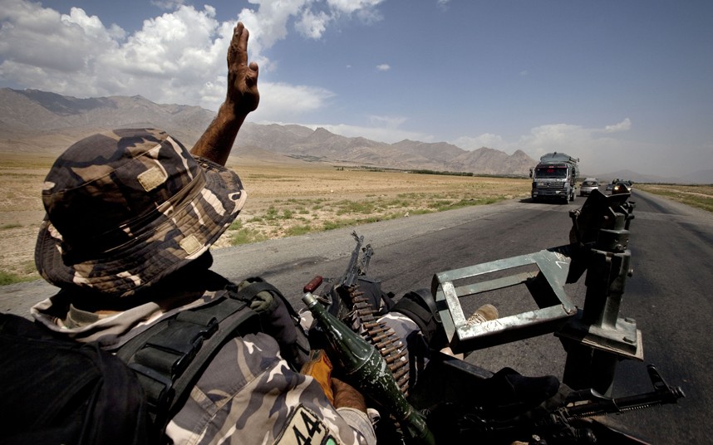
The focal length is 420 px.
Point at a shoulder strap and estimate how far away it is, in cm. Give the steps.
Pixel: (183, 351)
Opposite edges: (145, 388), (241, 300)
Size in pixels = sqrt((241 - 145)**2 + (388 - 300)**2) = 130 px
Actual size ~ 23.4 cm
Depth = focal length * actual size / size in pixels = 420 * 23.4 / 130 = 75.6 cm
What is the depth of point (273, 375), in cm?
79.5
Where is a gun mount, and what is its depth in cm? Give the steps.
Pixel: (551, 299)
Opposite edges: (445, 327), (629, 276)
Size in pixels = sqrt((629 - 445)**2 + (327 - 276)**2) = 191 px
Actual size ~ 43.0 cm
Depth = focal length * actual size / size in pixels = 420 * 43.0 / 191 = 94.6 cm
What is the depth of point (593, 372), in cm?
98.8
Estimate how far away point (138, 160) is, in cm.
82.5
